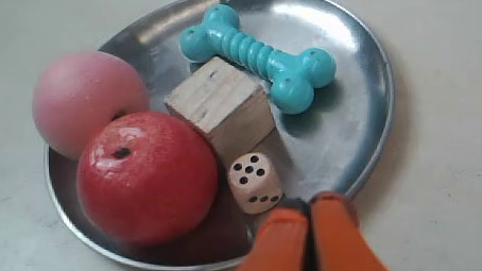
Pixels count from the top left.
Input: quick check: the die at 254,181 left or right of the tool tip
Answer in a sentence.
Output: Measured against the claw, the die at 254,181 lies left.
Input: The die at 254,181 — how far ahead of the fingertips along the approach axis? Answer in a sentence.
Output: Moving straight along its axis, the tool tip reaches the level of the die at 254,181 after 18.5 cm.
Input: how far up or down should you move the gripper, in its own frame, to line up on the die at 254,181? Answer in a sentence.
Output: The up/down move of the end effector in its own frame that lines it up with the die at 254,181 is 8.9 cm down.
